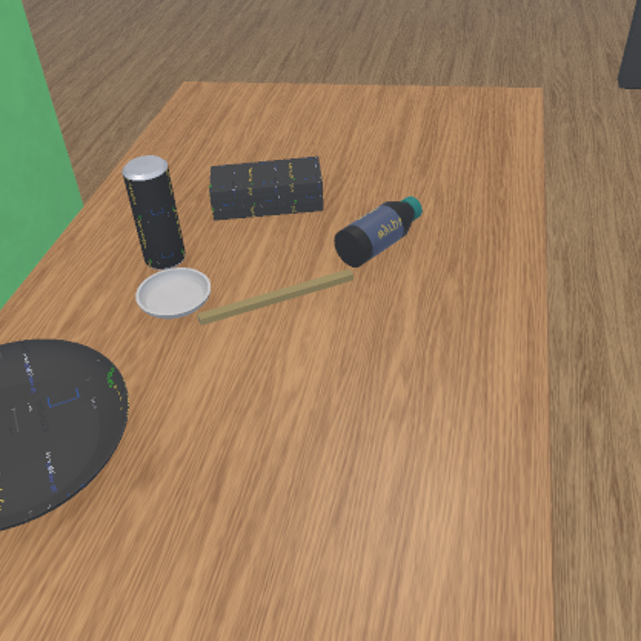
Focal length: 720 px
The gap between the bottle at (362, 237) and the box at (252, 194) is 3.3 inches.
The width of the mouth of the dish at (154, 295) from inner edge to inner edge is 3.2 inches.
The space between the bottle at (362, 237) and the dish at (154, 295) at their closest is 6.2 inches.
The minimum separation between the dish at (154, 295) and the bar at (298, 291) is 0.2 inches.
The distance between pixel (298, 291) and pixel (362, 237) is 3.8 inches.
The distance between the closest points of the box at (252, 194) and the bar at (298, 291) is 5.7 inches.
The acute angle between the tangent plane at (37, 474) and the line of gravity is 90 degrees.
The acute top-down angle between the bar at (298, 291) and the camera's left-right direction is 23 degrees.
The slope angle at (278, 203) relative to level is 90 degrees.
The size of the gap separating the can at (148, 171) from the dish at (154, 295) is 0.6 inches.
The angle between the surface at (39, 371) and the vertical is 60 degrees.
